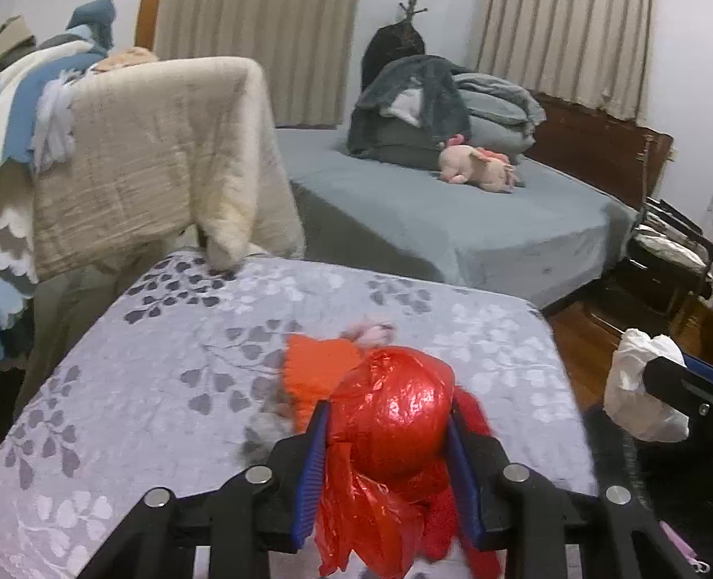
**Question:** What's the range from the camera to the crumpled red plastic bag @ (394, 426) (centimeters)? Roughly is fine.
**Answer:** 10 cm

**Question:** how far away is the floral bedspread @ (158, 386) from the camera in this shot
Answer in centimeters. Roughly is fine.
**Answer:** 29 cm

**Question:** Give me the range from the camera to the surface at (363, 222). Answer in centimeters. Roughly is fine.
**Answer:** 86 cm

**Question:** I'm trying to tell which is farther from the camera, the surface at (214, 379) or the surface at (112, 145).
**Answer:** the surface at (112, 145)

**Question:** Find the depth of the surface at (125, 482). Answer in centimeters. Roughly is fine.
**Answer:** 20 cm

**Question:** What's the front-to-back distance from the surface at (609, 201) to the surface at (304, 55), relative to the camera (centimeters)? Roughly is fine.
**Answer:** 56 cm

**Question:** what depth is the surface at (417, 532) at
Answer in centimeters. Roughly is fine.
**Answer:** 10 cm

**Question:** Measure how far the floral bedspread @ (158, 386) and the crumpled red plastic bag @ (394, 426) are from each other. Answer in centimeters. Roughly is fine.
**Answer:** 28 cm

